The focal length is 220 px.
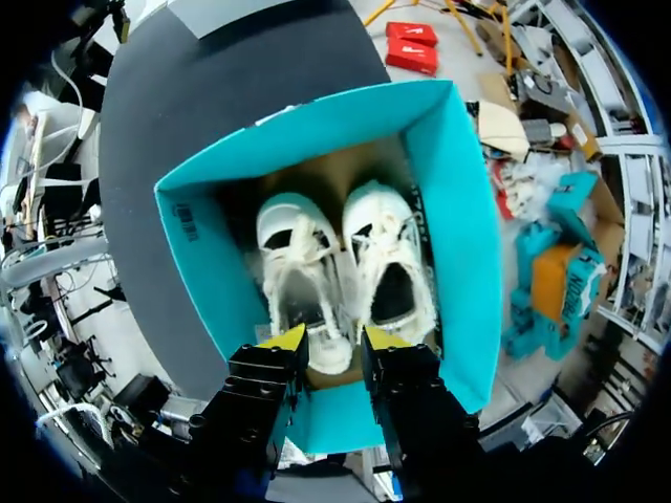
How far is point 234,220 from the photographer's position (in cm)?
29.6

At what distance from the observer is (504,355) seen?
1156 mm

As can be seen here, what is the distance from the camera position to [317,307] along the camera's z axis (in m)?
0.244

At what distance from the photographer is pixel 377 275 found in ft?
0.756

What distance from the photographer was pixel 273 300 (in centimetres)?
23.3

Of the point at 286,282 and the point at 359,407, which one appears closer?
the point at 286,282

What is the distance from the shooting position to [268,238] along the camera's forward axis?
256 millimetres

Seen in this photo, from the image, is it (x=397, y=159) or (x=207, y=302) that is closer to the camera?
(x=207, y=302)

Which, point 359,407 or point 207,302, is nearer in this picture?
point 207,302

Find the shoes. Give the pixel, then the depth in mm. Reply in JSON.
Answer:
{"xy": [299, 271], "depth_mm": 238}

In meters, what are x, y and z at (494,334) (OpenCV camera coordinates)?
(0.172, 0.095, 0.185)

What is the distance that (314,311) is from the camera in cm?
24.5

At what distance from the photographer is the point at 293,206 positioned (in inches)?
9.94

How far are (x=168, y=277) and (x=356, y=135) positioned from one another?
40.3 centimetres

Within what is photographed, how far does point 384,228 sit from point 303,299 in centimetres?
11.9

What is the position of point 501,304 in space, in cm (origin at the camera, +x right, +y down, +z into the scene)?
(16.3, 5.6, 17.1)

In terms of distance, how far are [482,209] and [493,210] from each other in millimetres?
12

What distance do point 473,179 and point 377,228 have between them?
113 millimetres
